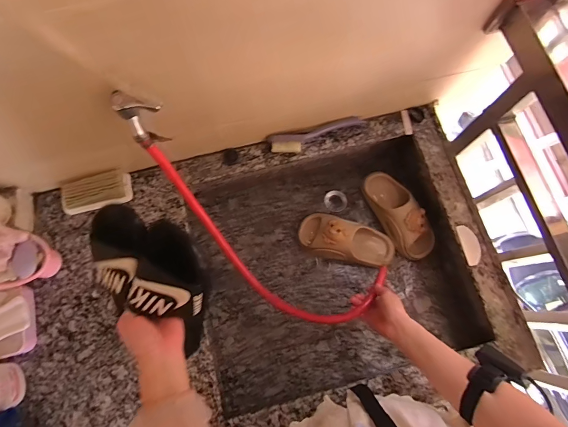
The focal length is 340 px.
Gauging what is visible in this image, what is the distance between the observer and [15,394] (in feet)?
1.969

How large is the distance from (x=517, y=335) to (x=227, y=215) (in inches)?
27.10

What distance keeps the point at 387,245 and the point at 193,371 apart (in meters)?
0.529

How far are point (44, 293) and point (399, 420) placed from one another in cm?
67.2

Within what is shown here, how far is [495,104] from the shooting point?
2.069 ft

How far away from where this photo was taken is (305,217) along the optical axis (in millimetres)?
915

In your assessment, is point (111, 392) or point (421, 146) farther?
point (421, 146)

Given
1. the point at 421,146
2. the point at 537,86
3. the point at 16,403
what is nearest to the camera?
the point at 537,86

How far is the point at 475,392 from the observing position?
0.473m

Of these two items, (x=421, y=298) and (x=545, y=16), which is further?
(x=421, y=298)

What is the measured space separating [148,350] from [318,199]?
58.7 cm

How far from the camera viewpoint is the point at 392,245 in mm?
857

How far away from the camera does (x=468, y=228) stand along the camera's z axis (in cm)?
72.8

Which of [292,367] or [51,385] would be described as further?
[292,367]

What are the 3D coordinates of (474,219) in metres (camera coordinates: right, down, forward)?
(0.412, 0.013, 0.733)

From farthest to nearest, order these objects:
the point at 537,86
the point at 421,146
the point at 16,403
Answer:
the point at 421,146, the point at 16,403, the point at 537,86

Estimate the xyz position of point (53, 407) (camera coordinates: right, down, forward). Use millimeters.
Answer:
(-419, 352, 617)

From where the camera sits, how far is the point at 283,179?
2.957ft

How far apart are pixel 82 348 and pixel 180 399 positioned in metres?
0.348

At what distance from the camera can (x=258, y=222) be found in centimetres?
88.0

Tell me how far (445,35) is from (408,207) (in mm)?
364

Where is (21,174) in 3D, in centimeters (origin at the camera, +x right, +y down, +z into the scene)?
(-50.8, -7.5, 65.9)

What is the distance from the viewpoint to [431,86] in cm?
78.9
